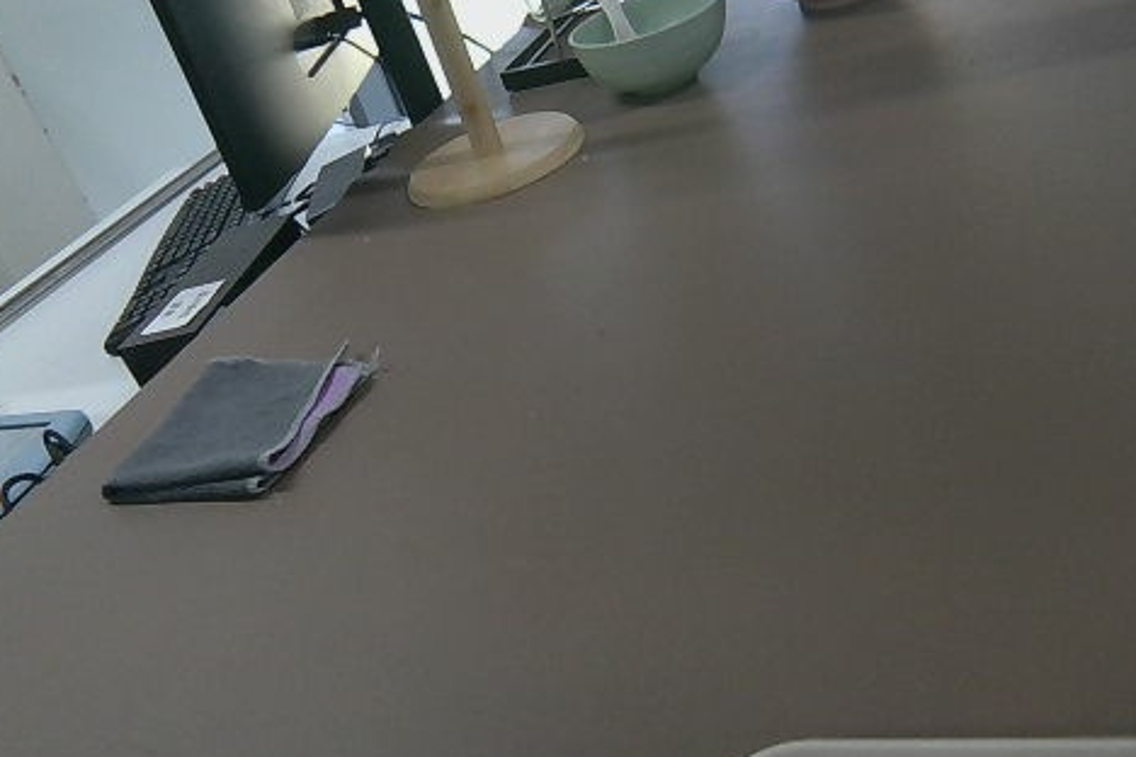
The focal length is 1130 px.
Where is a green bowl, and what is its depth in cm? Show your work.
Pixel: (617, 66)
Edge pixels: (587, 72), (725, 12)
Size in pixels = √((725 − 587)² + (72 − 12)²) = 150 px
Physical size ≈ 12.1 cm
Distance from the camera = focal length × physical size / size in pixels = 1130 × 12.1 / 150 = 91.2 cm
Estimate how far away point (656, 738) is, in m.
0.38
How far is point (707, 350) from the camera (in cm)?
57.7
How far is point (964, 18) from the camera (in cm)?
85.8
